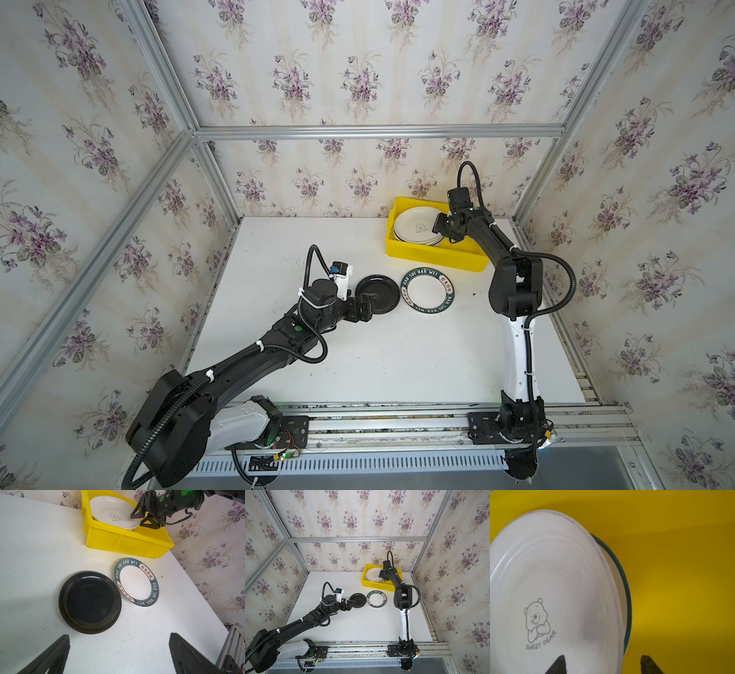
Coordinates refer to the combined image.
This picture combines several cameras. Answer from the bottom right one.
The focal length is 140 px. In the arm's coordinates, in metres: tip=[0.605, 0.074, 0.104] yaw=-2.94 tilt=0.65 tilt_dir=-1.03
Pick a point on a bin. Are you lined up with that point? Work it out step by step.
Bin: pixel (699, 569)
Spot straight below the gripper: (600, 661)
Gap right in the image ~ 0.100 m
Gap up in the image ~ 0.075 m
Image right, in the arm's axes = (cos(yaw), sin(yaw)) = (cos(-2.94), sin(-2.94)) = (-0.980, -0.200)
Image up, in the arm's axes = (-sin(yaw), cos(yaw)) = (0.200, -0.980)
Move = gap right * image right + gap up * image up = 0.100 * (-0.980, -0.200) + 0.075 * (0.200, -0.980) = (-0.083, -0.093) m
Target = tip + move = (0.605, 0.074) + (-0.083, -0.093) = (0.522, -0.019) m
Length of the move = sqrt((-0.083)**2 + (-0.093)**2) = 0.125 m
Lined up (within 0.02 m)? 0.125 >= 0.02, so no
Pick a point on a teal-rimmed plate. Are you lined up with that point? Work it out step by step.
Teal-rimmed plate: pixel (627, 595)
Spot straight below the gripper: (600, 661)
Gap right in the image ~ 0.018 m
Gap up in the image ~ 0.045 m
Image right, in the arm's axes = (cos(yaw), sin(yaw)) = (cos(-2.94), sin(-2.94)) = (-0.980, -0.200)
Image up, in the arm's axes = (-sin(yaw), cos(yaw)) = (0.200, -0.980)
Move = gap right * image right + gap up * image up = 0.018 * (-0.980, -0.200) + 0.045 * (0.200, -0.980) = (-0.009, -0.048) m
Target = tip + move = (0.605, 0.074) + (-0.009, -0.048) = (0.596, 0.026) m
Length of the move = sqrt((-0.009)**2 + (-0.048)**2) = 0.049 m
Lined up (within 0.02 m)? 0.049 >= 0.02, so no
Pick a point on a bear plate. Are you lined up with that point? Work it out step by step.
Bear plate: pixel (540, 590)
Spot straight below the gripper: (600, 661)
Gap right in the image ~ -0.072 m
Gap up in the image ~ 0.052 m
Image right, in the arm's axes = (cos(yaw), sin(yaw)) = (cos(-2.94), sin(-2.94)) = (-0.980, -0.200)
Image up, in the arm's axes = (-sin(yaw), cos(yaw)) = (0.200, -0.980)
Move = gap right * image right + gap up * image up = -0.072 * (-0.980, -0.200) + 0.052 * (0.200, -0.980) = (0.081, -0.037) m
Target = tip + move = (0.605, 0.074) + (0.081, -0.037) = (0.686, 0.037) m
Length of the move = sqrt(0.081**2 + (-0.037)**2) = 0.089 m
Lined up (within 0.02 m)? 0.089 >= 0.02, so no
